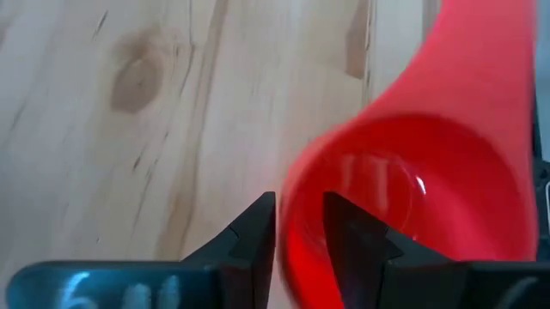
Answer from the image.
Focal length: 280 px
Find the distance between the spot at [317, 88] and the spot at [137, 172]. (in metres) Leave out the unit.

0.097

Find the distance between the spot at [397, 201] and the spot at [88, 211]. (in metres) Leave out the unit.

0.134

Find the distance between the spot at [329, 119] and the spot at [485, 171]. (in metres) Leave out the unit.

0.080

